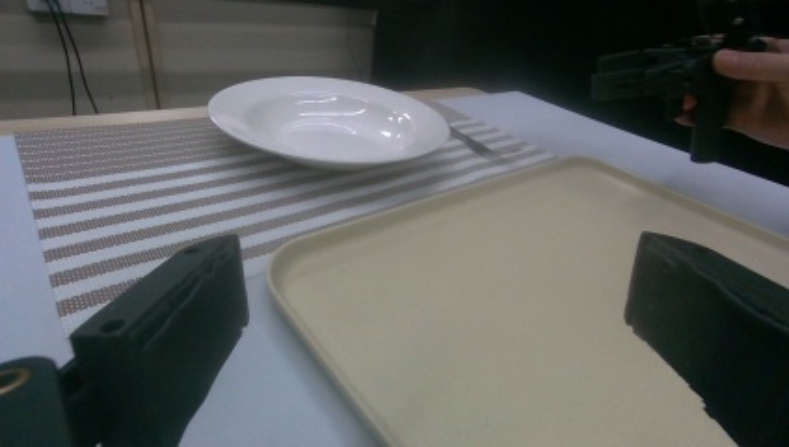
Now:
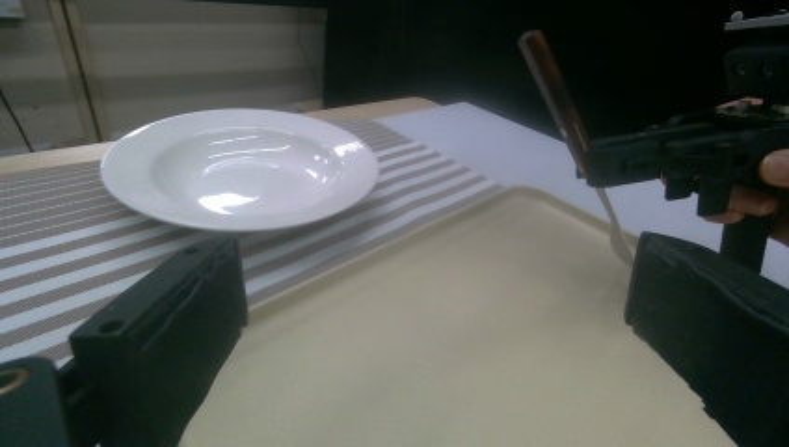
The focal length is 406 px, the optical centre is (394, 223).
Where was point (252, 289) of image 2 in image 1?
[340, 216]
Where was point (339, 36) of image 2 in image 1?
[387, 38]
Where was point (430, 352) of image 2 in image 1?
[507, 275]
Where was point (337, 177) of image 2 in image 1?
[411, 134]
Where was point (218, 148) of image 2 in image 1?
[299, 108]
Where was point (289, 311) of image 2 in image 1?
[376, 234]
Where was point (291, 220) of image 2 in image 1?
[376, 160]
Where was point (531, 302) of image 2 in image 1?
[598, 248]
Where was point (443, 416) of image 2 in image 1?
[524, 322]
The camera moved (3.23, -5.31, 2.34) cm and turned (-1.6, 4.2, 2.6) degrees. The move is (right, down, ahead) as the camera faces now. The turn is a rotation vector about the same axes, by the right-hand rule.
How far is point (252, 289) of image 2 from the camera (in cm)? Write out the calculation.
Match in image 1: (340, 216)
Lens distortion: small
Without the rotation = (340, 216) rotated by (1.6, -4.2, -2.6) degrees = (309, 208)
Parallax in y = 208 - 289 = -81 px
Pixels from centre = 208 - 223 = -15 px
Depth = (focal length × move down - pixels from centre × move ahead) / parallax = (406 × (-5.31) - (-15) × 2.34) / (-81) = (-2155.86 - (-35.1)) / (-81) = -2120.76 / (-81) = 26.2 cm
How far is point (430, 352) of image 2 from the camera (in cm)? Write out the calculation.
Match in image 1: (507, 275)
Lens distortion: small
Without the rotation = (507, 275) rotated by (1.6, -4.2, -2.6) degrees = (477, 258)
Parallax in y = 258 - 352 = -94 px
Pixels from centre = 258 - 223 = 35 px
Depth = (focal length × move down - pixels from centre × move ahead) / parallax = (406 × (-5.31) - 35 × 2.34) / (-94) = (-2155.86 - 81.9) / (-94) = -2237.76 / (-94) = 23.8 cm
